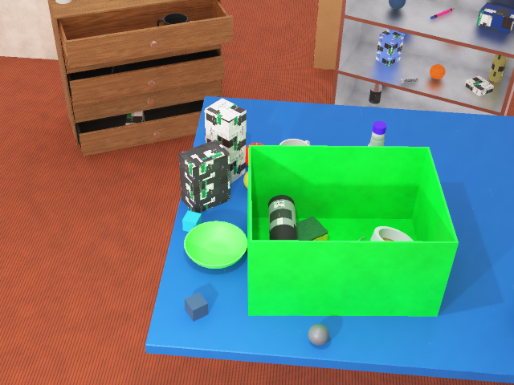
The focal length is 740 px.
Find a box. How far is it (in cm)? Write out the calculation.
Position in the image: (228, 132)
Endpoints: (206, 140), (245, 140)
Span in the image = 245 − 206 = 39 px
Real span ≈ 9.7 cm
Depth = focal length × real span ÷ span in the image = 740 × 9.7 ÷ 39 = 184.1 cm
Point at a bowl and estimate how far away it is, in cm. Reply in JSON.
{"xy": [215, 245], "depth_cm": 169.5}
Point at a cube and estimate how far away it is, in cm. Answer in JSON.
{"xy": [191, 220], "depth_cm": 170.9}
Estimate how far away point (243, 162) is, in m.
1.866
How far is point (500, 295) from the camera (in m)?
1.606
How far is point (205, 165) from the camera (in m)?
1.695
